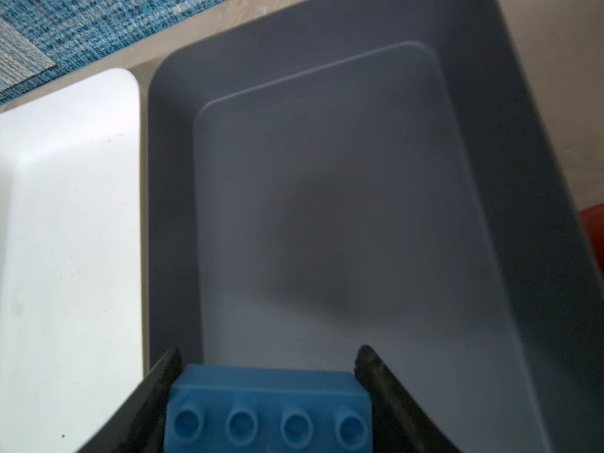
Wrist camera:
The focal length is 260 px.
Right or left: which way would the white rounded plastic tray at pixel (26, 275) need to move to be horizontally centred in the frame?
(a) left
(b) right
b
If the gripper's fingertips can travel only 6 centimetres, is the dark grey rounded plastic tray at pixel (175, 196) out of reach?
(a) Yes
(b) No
a
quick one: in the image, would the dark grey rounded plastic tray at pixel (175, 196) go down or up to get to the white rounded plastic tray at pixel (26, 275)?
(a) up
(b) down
b
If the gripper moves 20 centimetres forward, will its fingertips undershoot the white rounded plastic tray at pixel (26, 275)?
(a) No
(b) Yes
a
